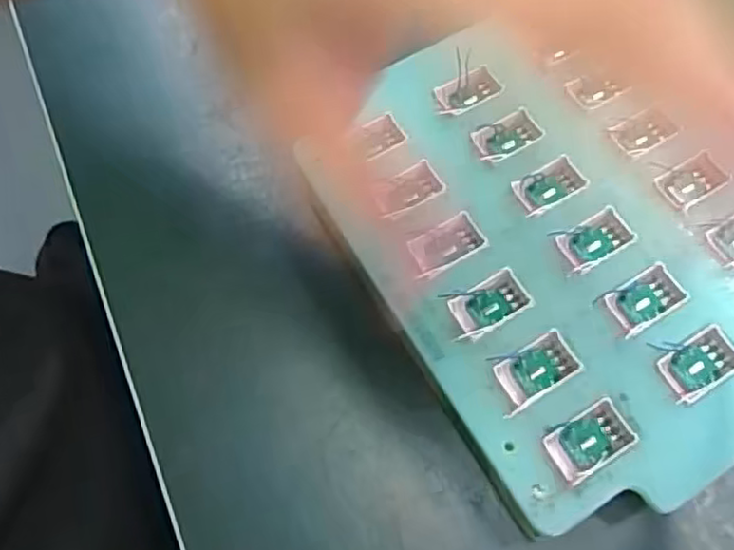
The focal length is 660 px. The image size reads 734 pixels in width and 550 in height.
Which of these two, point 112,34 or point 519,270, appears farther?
point 112,34

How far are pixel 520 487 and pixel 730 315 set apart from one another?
11.0cm

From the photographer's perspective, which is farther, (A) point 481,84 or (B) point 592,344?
(A) point 481,84

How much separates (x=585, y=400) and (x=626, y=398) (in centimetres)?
1.5

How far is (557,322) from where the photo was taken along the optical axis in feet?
0.861

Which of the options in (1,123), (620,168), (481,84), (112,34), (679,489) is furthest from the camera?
(1,123)

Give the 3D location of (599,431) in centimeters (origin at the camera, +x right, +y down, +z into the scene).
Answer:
(9.0, 6.0, 25.1)

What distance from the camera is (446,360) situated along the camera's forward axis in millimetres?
261

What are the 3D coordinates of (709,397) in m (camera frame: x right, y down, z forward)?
(0.131, 0.047, 0.247)

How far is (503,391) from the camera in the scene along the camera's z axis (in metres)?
0.254

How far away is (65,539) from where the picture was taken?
0.269m

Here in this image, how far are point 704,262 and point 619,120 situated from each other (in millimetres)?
77

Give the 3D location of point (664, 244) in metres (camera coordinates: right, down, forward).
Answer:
(0.127, -0.013, 0.273)

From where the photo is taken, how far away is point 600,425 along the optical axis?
0.829 feet

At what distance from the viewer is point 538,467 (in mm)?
243

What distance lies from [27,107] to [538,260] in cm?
74.3

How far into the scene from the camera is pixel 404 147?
0.304 meters

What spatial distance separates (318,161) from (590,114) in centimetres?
13.0

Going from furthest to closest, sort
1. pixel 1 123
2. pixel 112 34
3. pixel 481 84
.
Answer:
pixel 1 123 → pixel 112 34 → pixel 481 84

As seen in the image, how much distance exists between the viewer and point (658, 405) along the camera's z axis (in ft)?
0.810

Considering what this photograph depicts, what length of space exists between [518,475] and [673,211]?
132 millimetres

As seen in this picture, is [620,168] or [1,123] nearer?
[620,168]

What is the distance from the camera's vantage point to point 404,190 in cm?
30.0
